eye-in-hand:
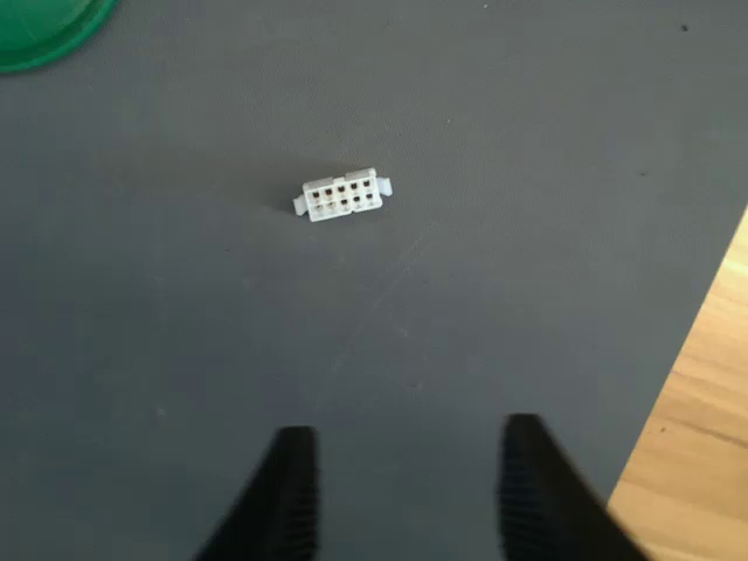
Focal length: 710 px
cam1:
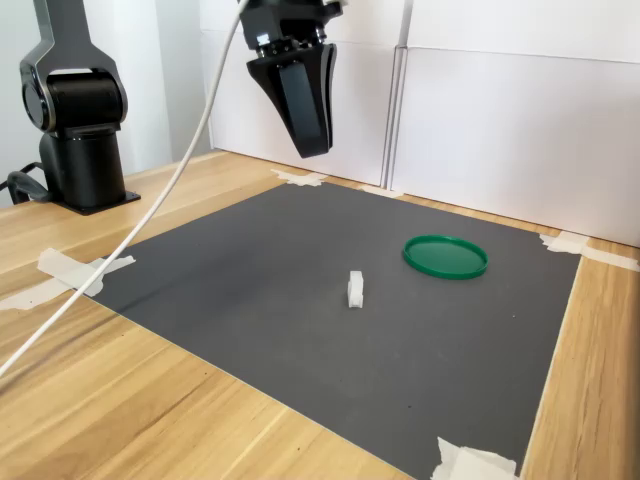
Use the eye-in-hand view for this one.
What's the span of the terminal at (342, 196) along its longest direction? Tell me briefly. From one end to the other, the terminal at (342, 196) is roughly 33 millimeters.
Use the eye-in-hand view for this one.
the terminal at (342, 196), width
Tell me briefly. The terminal at (342, 196) has a width of 12 millimeters.
